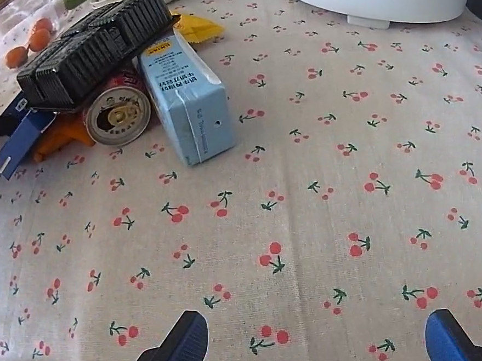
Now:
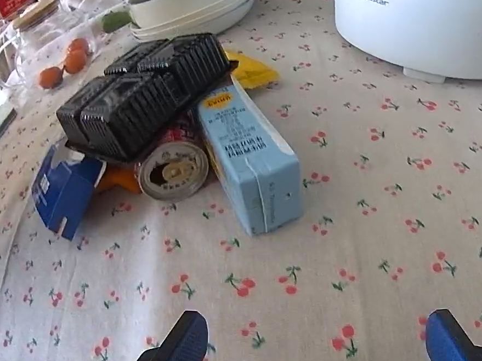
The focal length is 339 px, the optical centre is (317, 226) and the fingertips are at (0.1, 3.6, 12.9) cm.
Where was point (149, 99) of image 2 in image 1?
[96, 50]
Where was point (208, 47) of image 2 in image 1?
[151, 3]
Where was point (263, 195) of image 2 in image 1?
[192, 123]
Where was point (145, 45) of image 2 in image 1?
[98, 10]
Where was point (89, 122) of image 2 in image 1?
[42, 77]
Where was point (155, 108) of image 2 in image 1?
[101, 58]
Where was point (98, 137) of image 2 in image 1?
[51, 91]
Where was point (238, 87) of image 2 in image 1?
[178, 36]
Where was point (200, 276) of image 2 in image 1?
[140, 208]
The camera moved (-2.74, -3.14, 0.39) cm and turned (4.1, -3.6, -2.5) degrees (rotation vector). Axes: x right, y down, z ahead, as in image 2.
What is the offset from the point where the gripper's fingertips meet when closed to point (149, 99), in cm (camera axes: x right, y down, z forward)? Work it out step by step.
Match in image 1: (96, 50)
Lens distortion: too large to triangulate
Depth by eye ≈ 17.1 cm
Right of the camera ≈ -9.8 cm
Down from the camera ≈ -7.4 cm
Offset = (right, down, depth) − fingertips = (-9.8, -7.4, 17.1) − (0.1, 3.6, 12.9) = (-9.9, -11.0, 4.2) cm
Between the fingers? no
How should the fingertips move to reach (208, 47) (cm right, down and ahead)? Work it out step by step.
Match in image 1: (151, 3)
Lens distortion: too large to triangulate
Depth by eye ≈ 19.5 cm
Right of the camera ≈ -7.3 cm
Down from the camera ≈ -12.0 cm
Offset = (right, down, depth) − fingertips = (-7.3, -12.0, 19.5) − (0.1, 3.6, 12.9) = (-7.4, -15.6, 6.6) cm
Between the fingers? no
